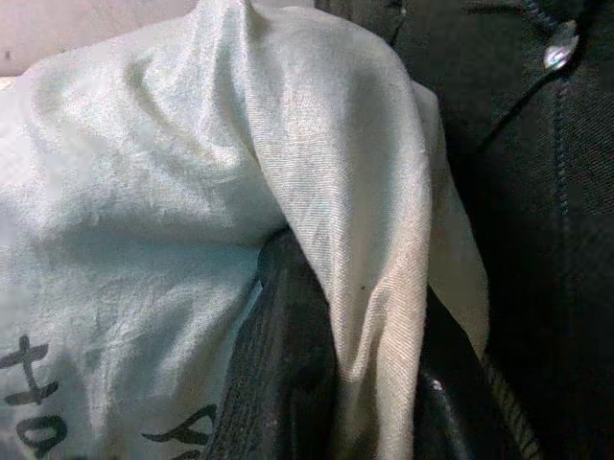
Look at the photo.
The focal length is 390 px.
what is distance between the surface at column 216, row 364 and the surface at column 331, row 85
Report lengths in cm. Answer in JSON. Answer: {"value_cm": 7.0}
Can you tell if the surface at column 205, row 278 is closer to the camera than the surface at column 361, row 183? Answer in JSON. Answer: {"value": false}
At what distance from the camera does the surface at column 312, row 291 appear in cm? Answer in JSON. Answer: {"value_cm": 7.0}
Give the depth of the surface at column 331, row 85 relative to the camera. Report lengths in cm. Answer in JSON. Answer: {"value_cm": 7.9}
